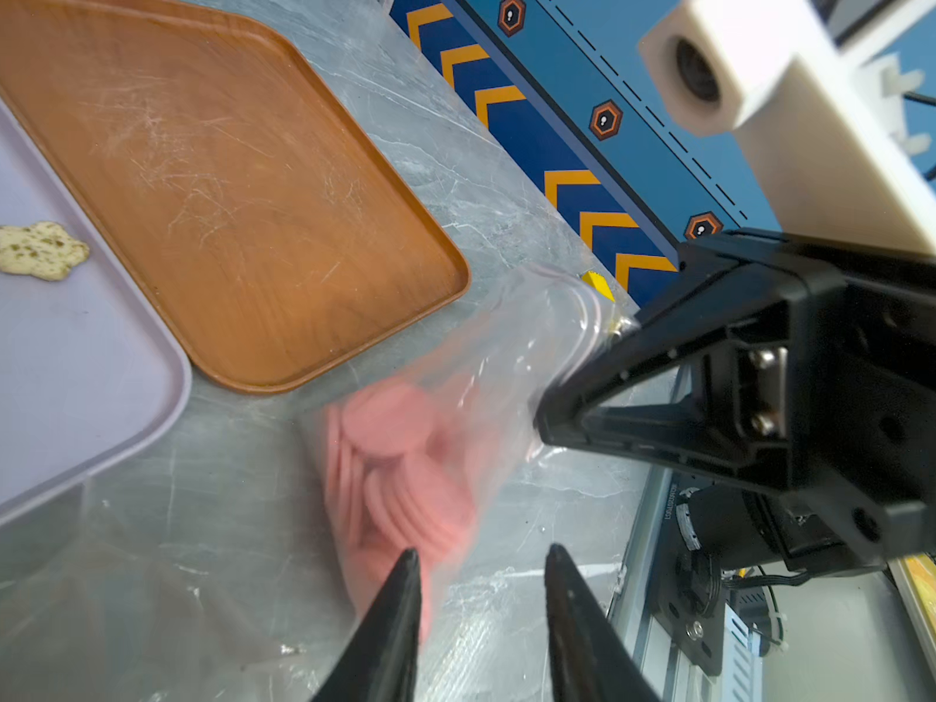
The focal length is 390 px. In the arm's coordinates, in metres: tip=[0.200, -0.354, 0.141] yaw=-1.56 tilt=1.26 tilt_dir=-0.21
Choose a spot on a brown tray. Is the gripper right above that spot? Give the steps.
Brown tray: at (266, 227)
Going straight down, the gripper lands at: (323, 634)
Error right in the image ≈ -0.097 m
Error up in the image ≈ 0.203 m
Image right, in the arm's axes = (cos(yaw), sin(yaw)) = (cos(-1.56), sin(-1.56)) = (0.011, -1.000)
Image up, in the arm's axes = (-sin(yaw), cos(yaw)) = (1.000, 0.011)
Move = error right · image right + error up · image up = -0.097 · (0.011, -1.000) + 0.203 · (1.000, 0.011) = (0.202, 0.099) m
Target = tip + move = (0.200, -0.354) + (0.202, 0.099) = (0.402, -0.255) m
Distance to move = √(0.202² + 0.099²) = 0.225 m
Lined up (within 0.02 m)? 0.225 ≥ 0.02, so no
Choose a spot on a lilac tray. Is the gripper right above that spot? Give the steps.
Lilac tray: at (75, 388)
Going straight down, the gripper lands at: (323, 634)
Error right in the image ≈ -0.127 m
Error up in the image ≈ 0.072 m
Image right, in the arm's axes = (cos(yaw), sin(yaw)) = (cos(-1.56), sin(-1.56)) = (0.011, -1.000)
Image up, in the arm's axes = (-sin(yaw), cos(yaw)) = (1.000, 0.011)
Move = error right · image right + error up · image up = -0.127 · (0.011, -1.000) + 0.072 · (1.000, 0.011) = (0.071, 0.128) m
Target = tip + move = (0.200, -0.354) + (0.071, 0.128) = (0.271, -0.226) m
Distance to move = √(0.071² + 0.128²) = 0.146 m
Lined up (within 0.02 m)? 0.146 ≥ 0.02, so no
